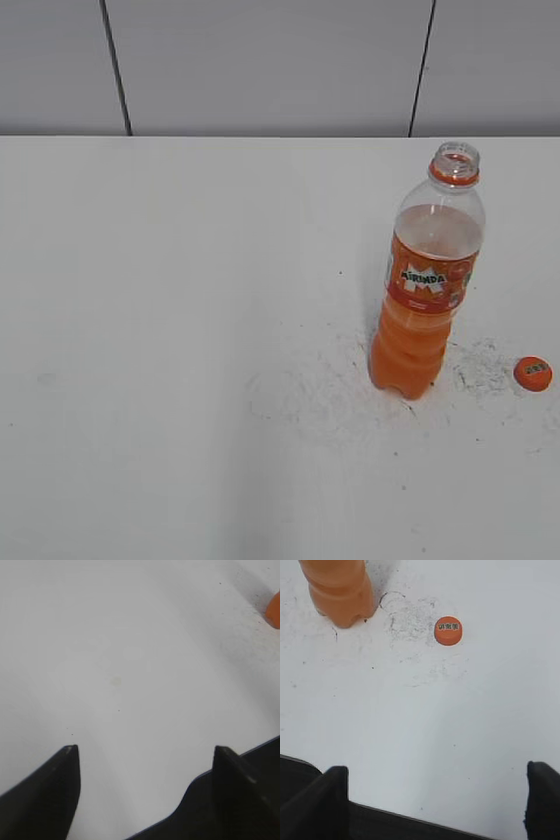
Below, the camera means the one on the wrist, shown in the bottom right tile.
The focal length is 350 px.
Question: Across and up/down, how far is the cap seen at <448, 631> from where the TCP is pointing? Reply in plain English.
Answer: Shift 1.5 centimetres right and 0.8 centimetres up.

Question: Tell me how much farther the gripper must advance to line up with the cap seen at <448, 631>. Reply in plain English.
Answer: Approximately 25.4 centimetres.

